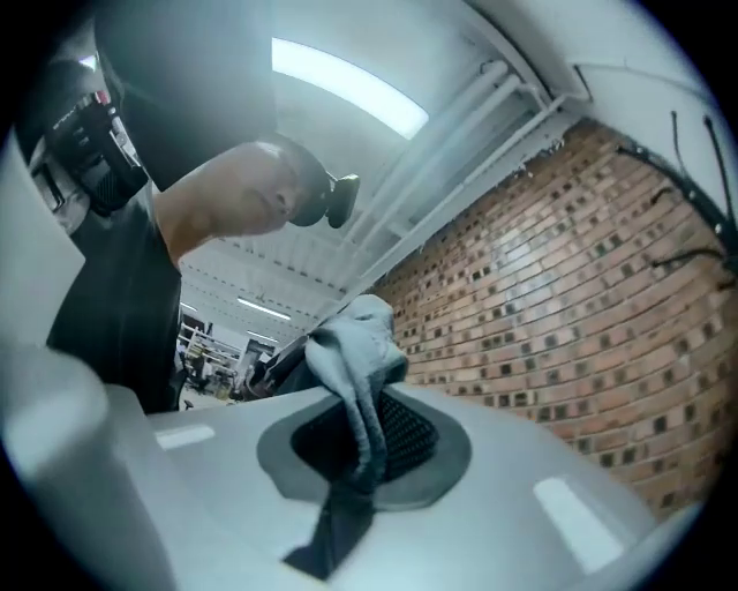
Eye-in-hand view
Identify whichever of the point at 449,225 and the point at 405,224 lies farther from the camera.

point at 405,224

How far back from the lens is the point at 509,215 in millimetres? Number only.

755

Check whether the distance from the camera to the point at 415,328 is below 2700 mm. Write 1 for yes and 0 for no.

1

